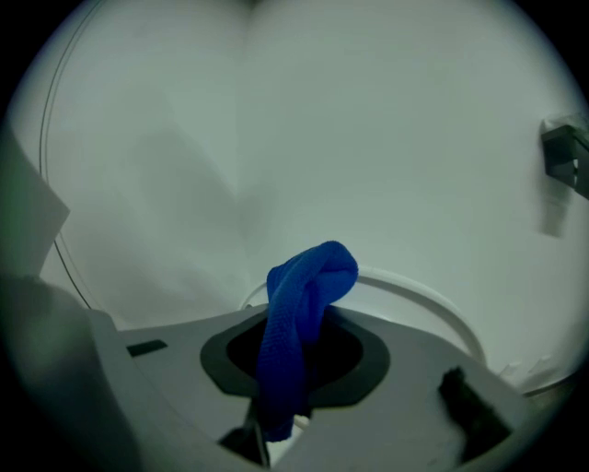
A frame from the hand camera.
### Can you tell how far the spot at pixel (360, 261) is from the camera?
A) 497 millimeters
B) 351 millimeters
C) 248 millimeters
B)

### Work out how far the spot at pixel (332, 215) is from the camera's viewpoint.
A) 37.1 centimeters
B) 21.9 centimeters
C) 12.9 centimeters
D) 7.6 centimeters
A)

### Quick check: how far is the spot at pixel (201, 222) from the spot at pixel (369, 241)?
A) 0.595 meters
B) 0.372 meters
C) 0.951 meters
A)

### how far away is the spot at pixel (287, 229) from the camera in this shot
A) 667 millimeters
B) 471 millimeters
B)

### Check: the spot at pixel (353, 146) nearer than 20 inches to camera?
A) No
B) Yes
B)

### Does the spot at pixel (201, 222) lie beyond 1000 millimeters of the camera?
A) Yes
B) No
B)

